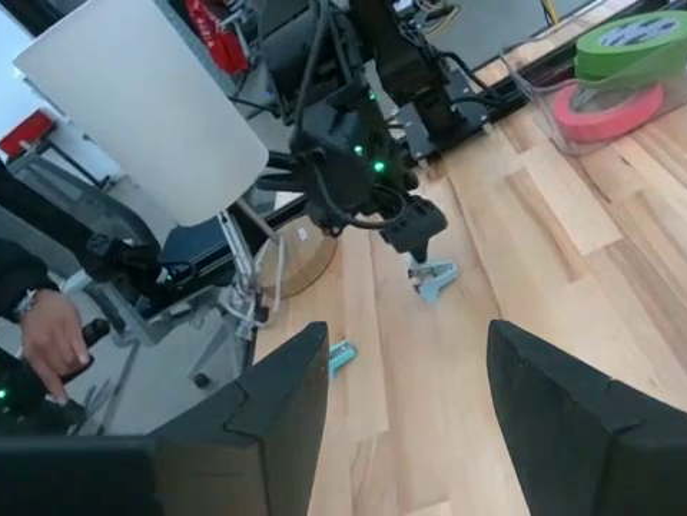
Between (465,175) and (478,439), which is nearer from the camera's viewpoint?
(478,439)

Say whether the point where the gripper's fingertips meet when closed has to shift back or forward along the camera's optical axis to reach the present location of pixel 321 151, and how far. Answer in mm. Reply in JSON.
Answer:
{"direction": "forward", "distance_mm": 254}

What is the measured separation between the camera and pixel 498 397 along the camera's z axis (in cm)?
9.4

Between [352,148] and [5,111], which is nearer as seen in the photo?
[352,148]

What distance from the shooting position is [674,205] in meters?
0.422

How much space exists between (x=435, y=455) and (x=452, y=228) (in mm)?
283

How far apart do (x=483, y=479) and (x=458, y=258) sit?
252mm

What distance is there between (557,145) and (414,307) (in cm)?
27.5

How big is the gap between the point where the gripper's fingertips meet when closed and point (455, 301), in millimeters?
410

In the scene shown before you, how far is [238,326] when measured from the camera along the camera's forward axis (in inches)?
27.21

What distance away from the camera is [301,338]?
0.302 ft

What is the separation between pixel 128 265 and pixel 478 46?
266.0 cm

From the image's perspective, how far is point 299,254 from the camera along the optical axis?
27.28 inches

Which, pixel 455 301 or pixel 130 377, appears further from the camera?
pixel 130 377

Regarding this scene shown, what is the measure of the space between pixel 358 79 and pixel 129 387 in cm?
262.7

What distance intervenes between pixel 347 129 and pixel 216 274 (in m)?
0.556

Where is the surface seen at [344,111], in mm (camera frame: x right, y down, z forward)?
(1, -121, 384)

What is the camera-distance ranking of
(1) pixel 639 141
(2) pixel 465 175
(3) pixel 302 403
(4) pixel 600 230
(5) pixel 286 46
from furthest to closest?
(2) pixel 465 175
(1) pixel 639 141
(4) pixel 600 230
(5) pixel 286 46
(3) pixel 302 403

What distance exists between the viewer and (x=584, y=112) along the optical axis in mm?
533

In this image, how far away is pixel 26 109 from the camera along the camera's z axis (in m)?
4.814

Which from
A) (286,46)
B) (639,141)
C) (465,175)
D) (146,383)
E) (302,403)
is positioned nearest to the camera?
(302,403)

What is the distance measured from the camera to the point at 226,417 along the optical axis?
0.205 ft

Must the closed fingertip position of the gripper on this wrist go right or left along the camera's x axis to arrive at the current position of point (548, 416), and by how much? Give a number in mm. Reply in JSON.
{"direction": "right", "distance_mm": 18}

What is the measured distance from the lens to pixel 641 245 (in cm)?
41.6

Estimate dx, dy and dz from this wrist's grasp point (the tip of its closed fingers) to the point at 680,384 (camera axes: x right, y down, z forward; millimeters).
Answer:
(233, 74, 218)

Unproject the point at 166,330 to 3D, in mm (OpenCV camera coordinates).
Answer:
(-668, 275, 1794)

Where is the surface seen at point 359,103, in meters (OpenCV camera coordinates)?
(0.015, -0.132, 0.398)
